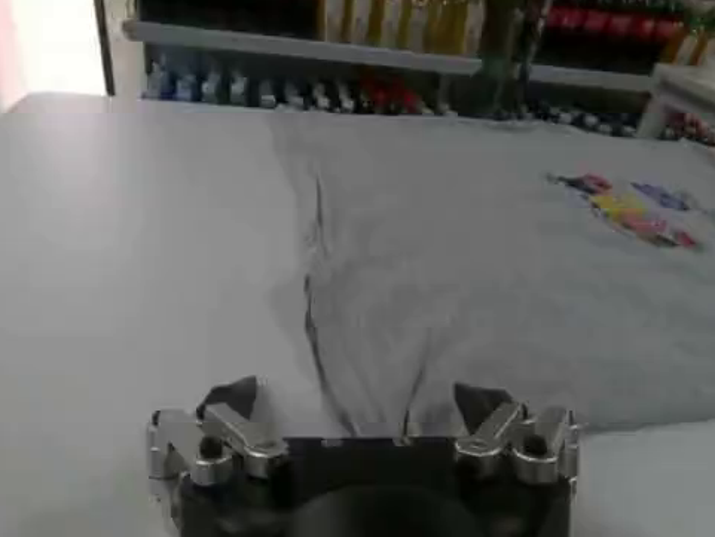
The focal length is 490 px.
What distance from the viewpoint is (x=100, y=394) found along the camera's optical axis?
0.215m

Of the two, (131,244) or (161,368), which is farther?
(131,244)

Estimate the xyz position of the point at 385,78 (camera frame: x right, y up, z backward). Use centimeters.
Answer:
(7.9, 55.0, -143.0)

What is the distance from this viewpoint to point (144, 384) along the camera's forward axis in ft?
0.735

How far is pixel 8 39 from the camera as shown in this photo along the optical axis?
63.28 inches

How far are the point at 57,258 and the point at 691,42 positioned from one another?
1.674m

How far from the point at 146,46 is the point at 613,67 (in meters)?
1.325

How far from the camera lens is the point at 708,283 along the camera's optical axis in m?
0.377

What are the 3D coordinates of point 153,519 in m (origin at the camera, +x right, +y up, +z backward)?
(-0.076, -0.093, -0.176)

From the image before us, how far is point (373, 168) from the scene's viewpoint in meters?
0.459

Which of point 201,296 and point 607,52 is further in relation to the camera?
point 607,52

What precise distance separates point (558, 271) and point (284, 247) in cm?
19.4

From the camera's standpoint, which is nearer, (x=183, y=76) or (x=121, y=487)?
(x=121, y=487)

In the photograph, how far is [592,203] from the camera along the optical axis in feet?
1.532

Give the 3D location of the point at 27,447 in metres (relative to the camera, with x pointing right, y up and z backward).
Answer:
(-0.134, -0.073, -0.189)

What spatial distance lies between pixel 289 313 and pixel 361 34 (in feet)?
3.683

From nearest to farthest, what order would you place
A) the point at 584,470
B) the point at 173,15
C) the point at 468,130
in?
the point at 584,470 < the point at 468,130 < the point at 173,15

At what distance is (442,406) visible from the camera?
23.6 cm

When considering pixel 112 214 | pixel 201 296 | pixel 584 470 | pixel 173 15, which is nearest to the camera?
pixel 584 470

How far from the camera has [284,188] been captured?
40.7 cm

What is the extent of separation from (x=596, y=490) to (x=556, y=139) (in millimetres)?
489

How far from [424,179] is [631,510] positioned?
31.3 centimetres

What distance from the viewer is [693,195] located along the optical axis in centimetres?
52.0
